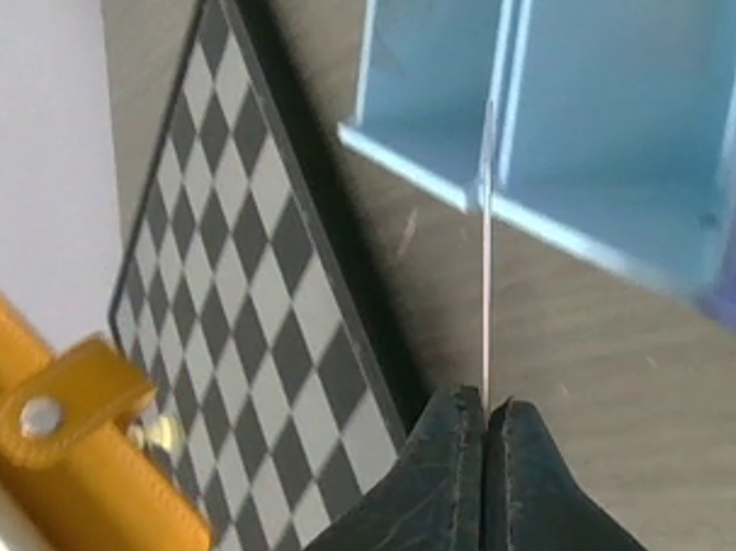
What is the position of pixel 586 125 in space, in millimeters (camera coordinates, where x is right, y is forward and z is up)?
(53, 251, 37)

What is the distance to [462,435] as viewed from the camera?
123 mm

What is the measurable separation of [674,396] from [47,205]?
0.669 meters

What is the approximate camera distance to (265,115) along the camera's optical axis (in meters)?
0.503

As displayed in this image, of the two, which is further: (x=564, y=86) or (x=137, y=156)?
(x=137, y=156)

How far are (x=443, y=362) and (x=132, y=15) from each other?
45.7 centimetres

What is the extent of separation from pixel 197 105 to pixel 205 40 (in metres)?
0.036

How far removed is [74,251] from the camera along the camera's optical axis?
2.852 ft

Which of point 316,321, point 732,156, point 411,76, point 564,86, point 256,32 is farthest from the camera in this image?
point 256,32

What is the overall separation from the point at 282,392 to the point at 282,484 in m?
0.044

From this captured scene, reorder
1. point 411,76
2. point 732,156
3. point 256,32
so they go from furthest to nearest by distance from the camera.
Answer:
point 256,32 → point 411,76 → point 732,156

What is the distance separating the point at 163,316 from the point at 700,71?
449 mm

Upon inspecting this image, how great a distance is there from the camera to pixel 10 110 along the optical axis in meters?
0.866

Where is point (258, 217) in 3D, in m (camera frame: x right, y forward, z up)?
(-0.050, 0.515, 0.028)

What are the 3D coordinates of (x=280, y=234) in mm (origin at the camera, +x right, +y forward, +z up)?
(-38, 492, 19)

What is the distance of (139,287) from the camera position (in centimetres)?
70.3

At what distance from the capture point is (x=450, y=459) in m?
0.114

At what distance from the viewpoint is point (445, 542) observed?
9.1cm

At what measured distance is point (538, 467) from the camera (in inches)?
4.36

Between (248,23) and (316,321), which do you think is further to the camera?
(248,23)

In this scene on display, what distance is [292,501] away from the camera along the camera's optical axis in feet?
1.603

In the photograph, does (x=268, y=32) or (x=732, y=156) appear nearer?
(x=732, y=156)

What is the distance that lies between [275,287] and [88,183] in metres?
0.430
